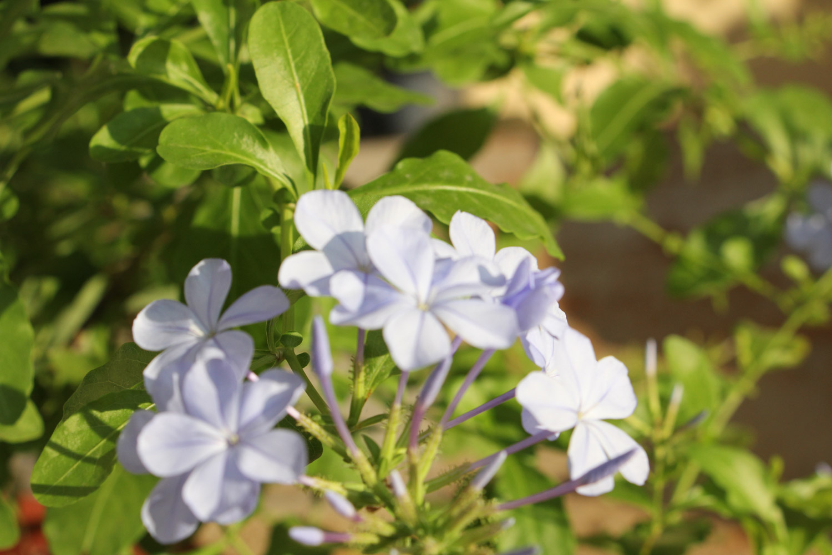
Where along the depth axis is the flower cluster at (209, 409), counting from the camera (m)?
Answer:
0.171 metres.
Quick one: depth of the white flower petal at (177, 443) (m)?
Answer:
0.169 metres.
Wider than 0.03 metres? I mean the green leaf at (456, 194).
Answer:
No.
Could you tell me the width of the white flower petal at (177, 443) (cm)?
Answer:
1.1 centimetres.
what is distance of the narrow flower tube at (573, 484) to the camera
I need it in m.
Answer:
0.184 metres.
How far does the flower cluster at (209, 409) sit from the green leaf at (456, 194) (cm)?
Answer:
8.9 centimetres.
